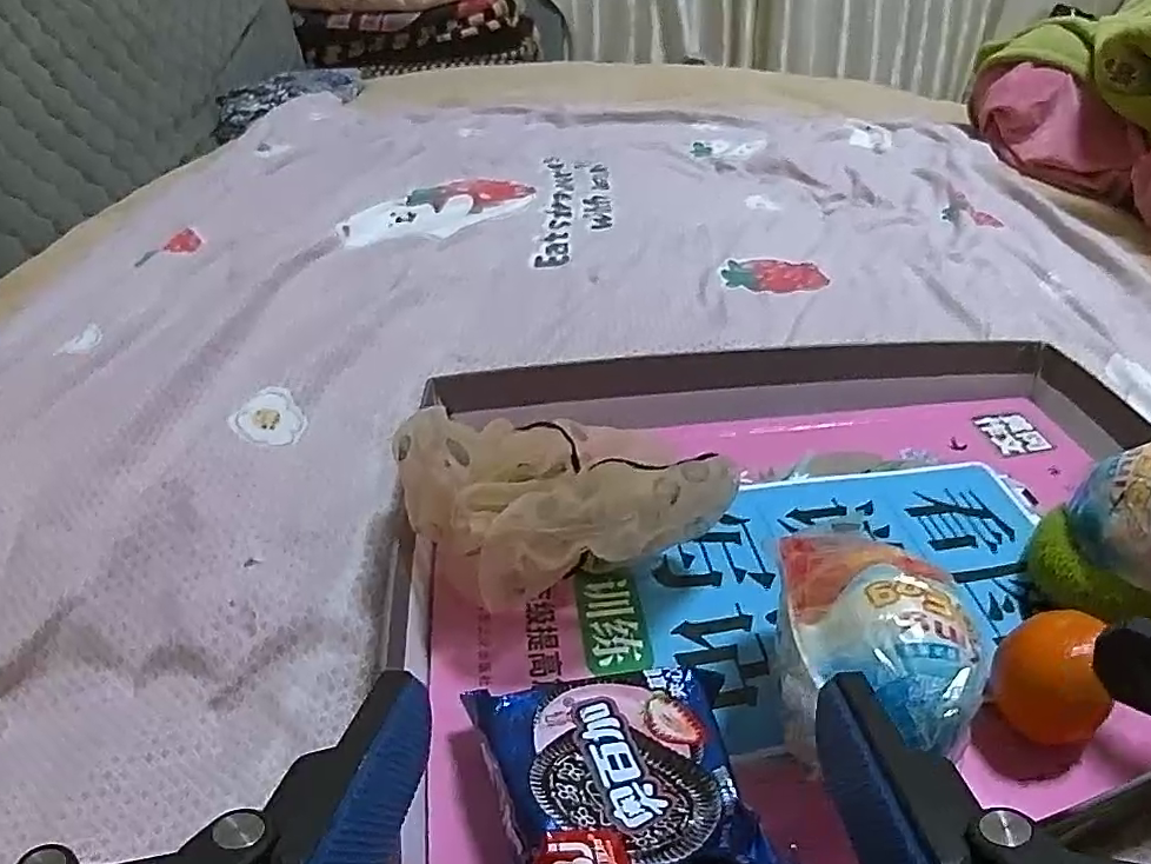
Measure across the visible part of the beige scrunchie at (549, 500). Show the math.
Physical size ≈ 8.6 cm
Edge pixels: (402, 501), (696, 536)
Size in pixels = √((696 - 402)² + (536 - 501)²) = 296 px
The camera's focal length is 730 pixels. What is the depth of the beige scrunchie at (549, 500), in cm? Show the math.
Distance = focal length · physical size / size in pixels = 730 · 8.6 / 296 = 21.2 cm
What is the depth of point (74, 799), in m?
0.152
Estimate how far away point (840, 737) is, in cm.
10.5
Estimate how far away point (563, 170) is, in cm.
60.8
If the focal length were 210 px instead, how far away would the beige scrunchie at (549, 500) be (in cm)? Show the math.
Distance = focal length · physical size / size in pixels = 210 · 8.6 / 296 = 6.1 cm
